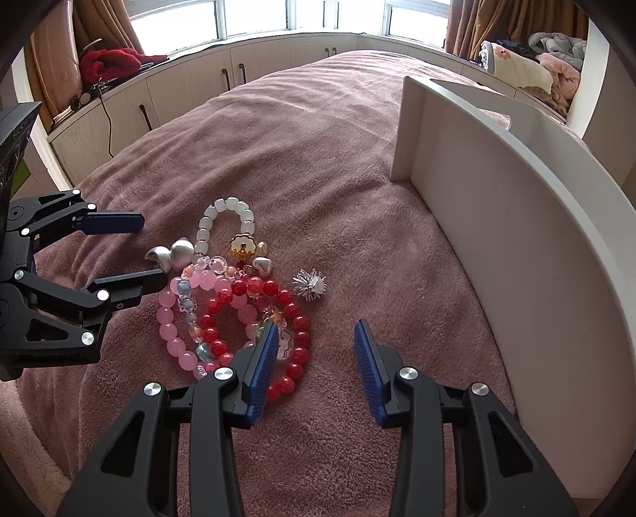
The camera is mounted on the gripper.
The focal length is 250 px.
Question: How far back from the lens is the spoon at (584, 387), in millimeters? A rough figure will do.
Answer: Spoon not found.

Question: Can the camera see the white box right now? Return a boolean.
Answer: True

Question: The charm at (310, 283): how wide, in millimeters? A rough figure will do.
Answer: ~19 millimetres.

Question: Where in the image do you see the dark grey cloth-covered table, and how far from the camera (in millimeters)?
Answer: Can't see any dark grey cloth-covered table.

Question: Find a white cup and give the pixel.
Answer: Not in this picture.

